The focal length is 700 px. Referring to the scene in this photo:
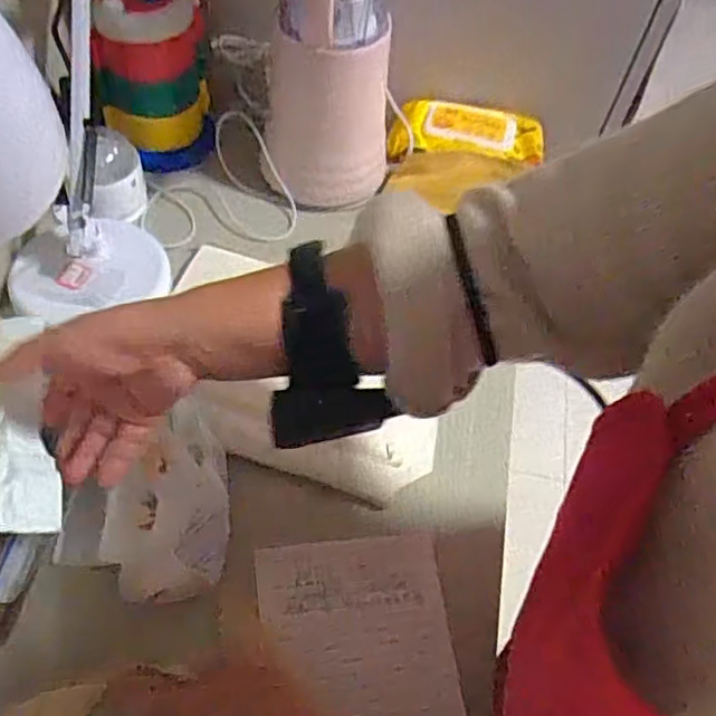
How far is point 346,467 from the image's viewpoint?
1.863 feet

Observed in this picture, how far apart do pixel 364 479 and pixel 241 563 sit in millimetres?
123

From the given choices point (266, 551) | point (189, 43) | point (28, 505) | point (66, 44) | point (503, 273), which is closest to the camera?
point (503, 273)

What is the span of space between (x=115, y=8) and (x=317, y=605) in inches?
22.26

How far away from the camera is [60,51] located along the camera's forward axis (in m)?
0.645

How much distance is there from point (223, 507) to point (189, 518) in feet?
0.083

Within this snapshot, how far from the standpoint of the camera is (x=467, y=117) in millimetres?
805

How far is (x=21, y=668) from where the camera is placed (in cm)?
45.2

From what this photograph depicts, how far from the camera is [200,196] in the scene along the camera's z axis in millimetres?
762

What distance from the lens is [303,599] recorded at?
505 millimetres

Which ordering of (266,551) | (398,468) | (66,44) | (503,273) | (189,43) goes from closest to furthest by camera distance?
(503,273)
(266,551)
(398,468)
(66,44)
(189,43)

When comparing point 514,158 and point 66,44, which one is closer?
point 66,44

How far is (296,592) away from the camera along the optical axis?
506 mm

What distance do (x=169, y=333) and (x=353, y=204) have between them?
0.415 meters

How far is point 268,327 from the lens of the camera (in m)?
0.403

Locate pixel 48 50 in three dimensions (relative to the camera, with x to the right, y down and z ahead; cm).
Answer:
(-28.0, -27.1, 64.2)

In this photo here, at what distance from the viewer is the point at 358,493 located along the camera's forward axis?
0.567 metres

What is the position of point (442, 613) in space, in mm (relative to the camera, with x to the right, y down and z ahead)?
(62, 193, 507)

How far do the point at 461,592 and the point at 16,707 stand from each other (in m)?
0.321

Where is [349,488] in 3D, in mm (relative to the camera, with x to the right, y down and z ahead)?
(-9, 111, 566)

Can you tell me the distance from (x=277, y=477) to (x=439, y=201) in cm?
39.1

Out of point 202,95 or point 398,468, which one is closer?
point 398,468

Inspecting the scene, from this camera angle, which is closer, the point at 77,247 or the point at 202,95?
the point at 77,247
